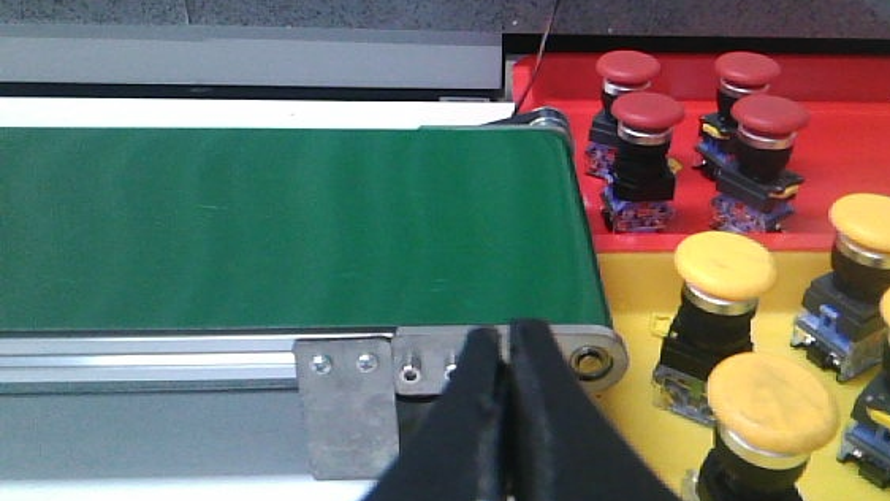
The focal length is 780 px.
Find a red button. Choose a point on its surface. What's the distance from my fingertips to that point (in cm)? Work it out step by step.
Where the fingertips would meet: pixel (522, 386), depth: about 11.7 cm
Red button: pixel (645, 111), depth: about 40.4 cm
Ahead = object depth - fingertip depth = 40.4 - 11.7 = 28.7 cm
Right of the fingertips: about 7.1 cm
Down from the fingertips: about -6.3 cm
Distance = sqrt(ahead^2 + right^2 + down^2) = sqrt(28.7^2 + 7.1^2 + (-6.3)^2) = 30.2 cm
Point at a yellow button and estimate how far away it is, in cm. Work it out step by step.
Pixel: (726, 265)
Opposite edges: (677, 266), (773, 266)
Size in the image = 773 - 677 = 96 px
Real size: about 3.6 cm
Distance = focal length * real size / size in the image = 780 * 3.6 / 96 = 29.2 cm
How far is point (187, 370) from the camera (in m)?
0.271
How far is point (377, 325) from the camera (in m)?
0.271
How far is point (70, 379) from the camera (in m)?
0.269
